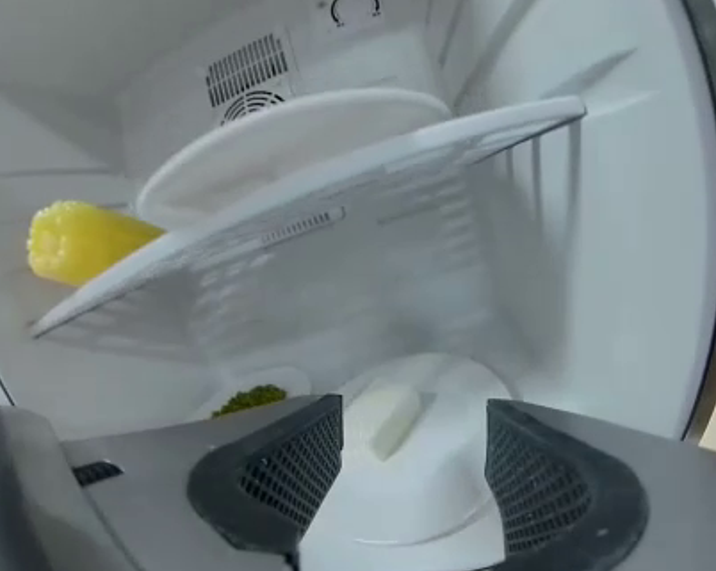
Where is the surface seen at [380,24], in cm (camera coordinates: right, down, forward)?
(0.9, -23.6, 18.3)

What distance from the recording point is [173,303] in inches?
11.76

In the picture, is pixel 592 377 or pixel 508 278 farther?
pixel 508 278

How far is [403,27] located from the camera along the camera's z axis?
7.06 inches

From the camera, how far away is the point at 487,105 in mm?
122

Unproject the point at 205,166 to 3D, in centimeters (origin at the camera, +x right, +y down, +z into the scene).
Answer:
(-4.4, -3.3, 7.0)

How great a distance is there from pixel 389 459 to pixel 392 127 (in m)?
0.174

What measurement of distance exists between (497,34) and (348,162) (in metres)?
0.098

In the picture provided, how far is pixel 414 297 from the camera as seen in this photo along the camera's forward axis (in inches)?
10.17

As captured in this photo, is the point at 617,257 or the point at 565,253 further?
the point at 565,253

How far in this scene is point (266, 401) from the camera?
0.258 meters

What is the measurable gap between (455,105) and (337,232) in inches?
5.97

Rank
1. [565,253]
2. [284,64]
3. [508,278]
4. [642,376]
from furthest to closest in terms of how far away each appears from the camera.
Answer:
1. [284,64]
2. [508,278]
3. [565,253]
4. [642,376]

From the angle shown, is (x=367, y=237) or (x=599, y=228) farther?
(x=367, y=237)

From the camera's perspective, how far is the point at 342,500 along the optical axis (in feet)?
0.452

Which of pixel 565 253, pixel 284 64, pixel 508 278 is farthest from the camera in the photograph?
pixel 284 64

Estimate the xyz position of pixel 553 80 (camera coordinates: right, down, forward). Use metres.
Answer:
(0.065, -0.072, 0.063)

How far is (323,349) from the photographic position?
295 mm

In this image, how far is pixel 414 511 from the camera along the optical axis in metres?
0.117

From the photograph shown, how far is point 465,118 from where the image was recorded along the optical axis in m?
0.066

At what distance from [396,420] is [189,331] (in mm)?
272

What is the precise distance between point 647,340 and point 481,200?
161 mm

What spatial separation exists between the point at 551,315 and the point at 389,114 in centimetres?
13.3
